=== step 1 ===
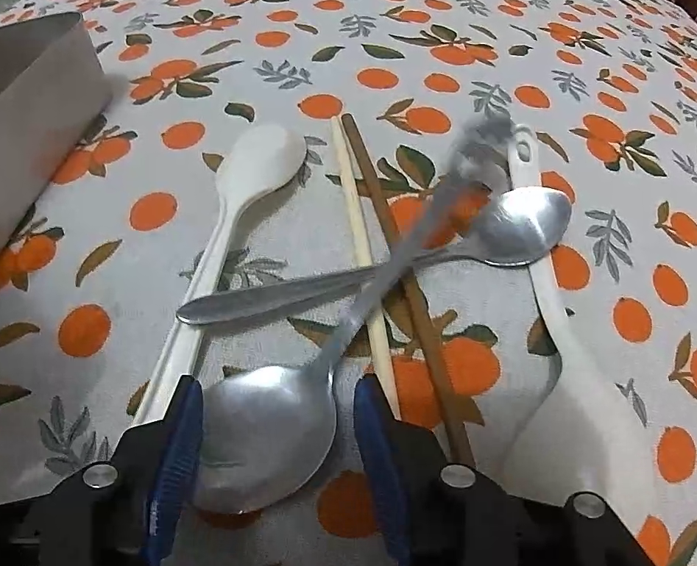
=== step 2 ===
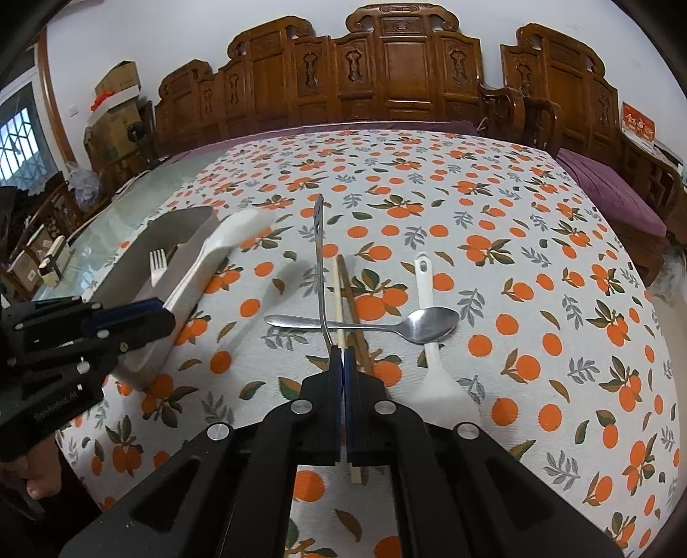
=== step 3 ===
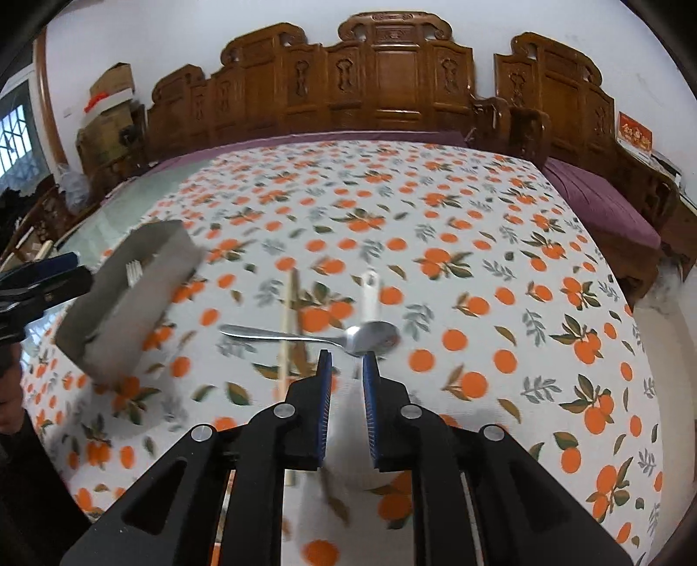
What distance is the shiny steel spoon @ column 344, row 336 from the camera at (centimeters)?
Around 20.6 cm
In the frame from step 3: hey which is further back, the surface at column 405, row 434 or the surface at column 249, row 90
The surface at column 249, row 90
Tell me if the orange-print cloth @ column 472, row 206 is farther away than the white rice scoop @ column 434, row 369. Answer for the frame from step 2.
Yes
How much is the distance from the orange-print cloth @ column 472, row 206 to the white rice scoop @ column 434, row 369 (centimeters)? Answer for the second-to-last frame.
Around 23.1 cm
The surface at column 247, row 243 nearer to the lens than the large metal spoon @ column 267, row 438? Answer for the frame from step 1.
No
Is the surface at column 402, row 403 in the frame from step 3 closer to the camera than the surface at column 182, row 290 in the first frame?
Yes
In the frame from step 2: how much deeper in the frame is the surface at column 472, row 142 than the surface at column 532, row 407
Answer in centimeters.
Around 32.6 cm
